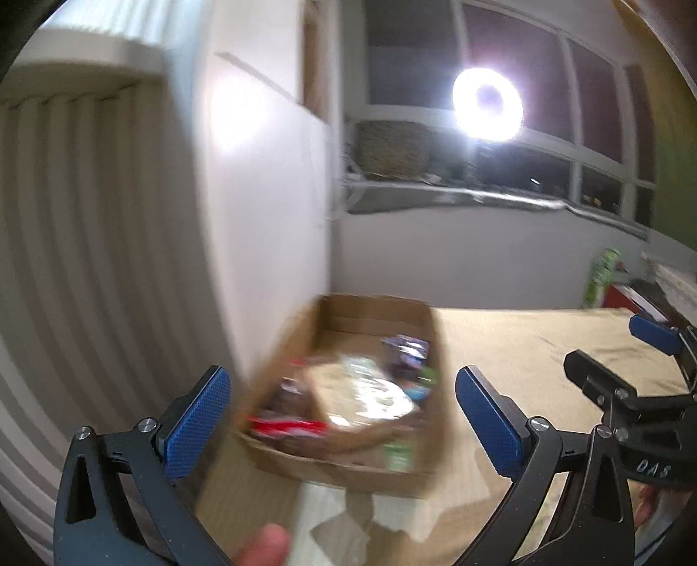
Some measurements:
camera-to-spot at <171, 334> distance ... 25.7 cm
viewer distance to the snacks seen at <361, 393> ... 22.9 cm
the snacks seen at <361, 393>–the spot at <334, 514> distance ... 11.3 cm
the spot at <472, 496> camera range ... 15.6 cm
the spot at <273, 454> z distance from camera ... 16.1 cm
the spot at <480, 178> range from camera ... 131.4 cm
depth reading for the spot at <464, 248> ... 79.3 cm
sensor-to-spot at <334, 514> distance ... 15.6 cm
